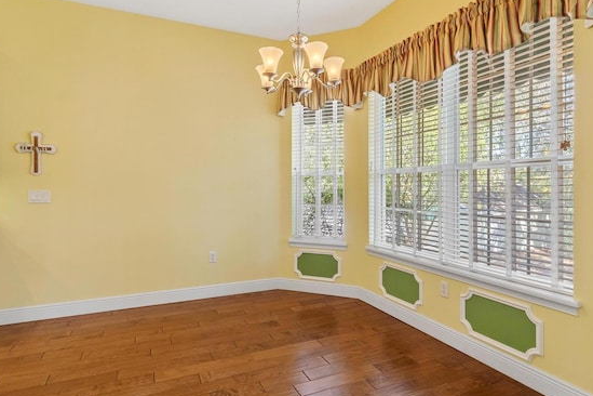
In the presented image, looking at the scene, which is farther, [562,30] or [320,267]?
[320,267]

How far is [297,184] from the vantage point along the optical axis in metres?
4.11

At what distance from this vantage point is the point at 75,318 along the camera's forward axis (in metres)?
3.23

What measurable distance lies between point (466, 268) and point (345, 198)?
62.7 inches

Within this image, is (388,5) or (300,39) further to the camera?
(388,5)

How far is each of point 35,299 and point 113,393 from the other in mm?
1774

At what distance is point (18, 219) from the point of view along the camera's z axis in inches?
122

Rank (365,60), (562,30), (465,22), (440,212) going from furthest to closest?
1. (365,60)
2. (440,212)
3. (465,22)
4. (562,30)

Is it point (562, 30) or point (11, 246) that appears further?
point (11, 246)

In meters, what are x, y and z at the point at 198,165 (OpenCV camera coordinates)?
(-1.12, -0.38, 3.75)

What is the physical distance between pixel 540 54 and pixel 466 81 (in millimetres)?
554

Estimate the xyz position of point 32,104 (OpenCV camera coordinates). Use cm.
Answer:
(-250, -89, 311)

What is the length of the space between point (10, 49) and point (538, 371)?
4934mm

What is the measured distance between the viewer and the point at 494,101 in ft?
7.79

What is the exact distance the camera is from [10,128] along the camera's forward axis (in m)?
3.05

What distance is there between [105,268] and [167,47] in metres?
2.44

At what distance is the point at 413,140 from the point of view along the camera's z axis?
3.11 m

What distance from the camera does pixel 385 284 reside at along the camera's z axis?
3.45m

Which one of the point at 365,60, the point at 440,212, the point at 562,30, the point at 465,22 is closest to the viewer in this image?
the point at 562,30

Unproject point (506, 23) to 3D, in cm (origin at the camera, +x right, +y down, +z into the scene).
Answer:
(132, -110, 206)

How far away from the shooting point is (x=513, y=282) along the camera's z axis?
7.37 ft

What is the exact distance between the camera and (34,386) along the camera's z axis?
214 cm

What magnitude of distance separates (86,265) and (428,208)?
11.1 feet
